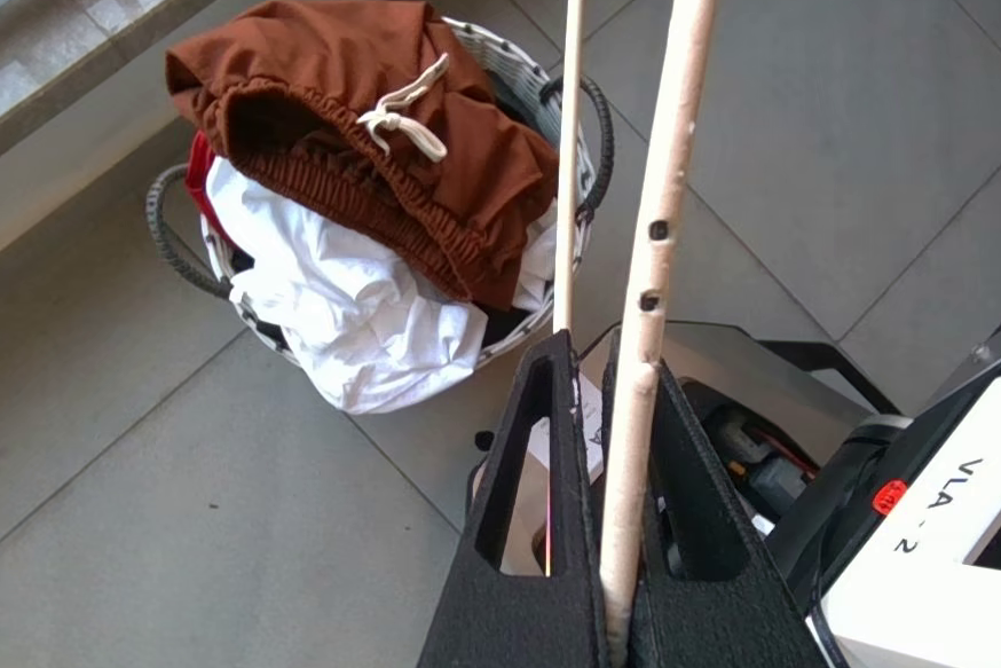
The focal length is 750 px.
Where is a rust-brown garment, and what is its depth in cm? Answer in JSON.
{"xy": [275, 80], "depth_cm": 56.3}
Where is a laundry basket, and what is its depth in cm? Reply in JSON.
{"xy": [519, 75], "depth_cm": 74.5}
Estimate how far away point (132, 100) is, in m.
0.863
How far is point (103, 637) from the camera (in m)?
0.940
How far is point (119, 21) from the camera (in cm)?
75.2
